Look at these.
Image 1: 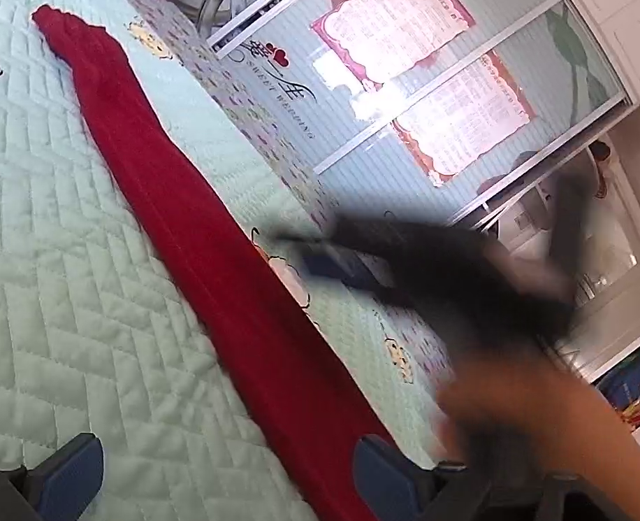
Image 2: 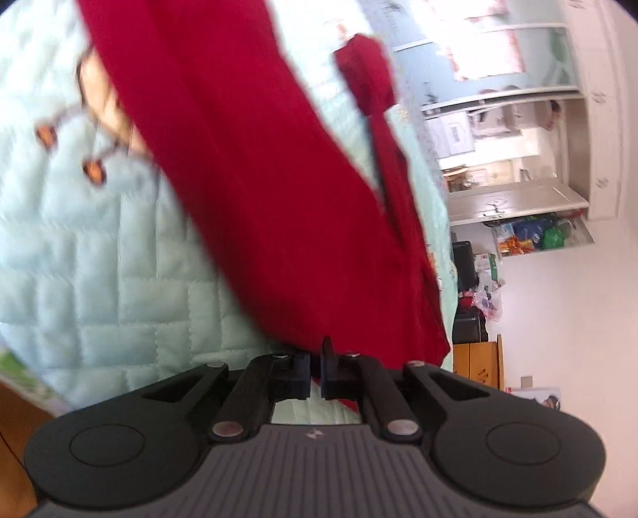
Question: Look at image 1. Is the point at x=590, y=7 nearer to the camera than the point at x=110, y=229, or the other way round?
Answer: the point at x=110, y=229

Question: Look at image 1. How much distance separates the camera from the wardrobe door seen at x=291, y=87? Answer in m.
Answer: 2.18 meters

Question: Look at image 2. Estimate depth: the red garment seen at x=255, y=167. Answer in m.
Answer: 0.14 meters

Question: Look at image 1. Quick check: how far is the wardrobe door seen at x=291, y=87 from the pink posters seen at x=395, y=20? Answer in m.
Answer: 0.56 meters

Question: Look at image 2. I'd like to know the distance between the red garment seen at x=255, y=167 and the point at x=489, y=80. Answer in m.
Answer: 2.46 meters

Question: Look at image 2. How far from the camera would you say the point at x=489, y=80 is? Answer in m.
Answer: 1.62 meters

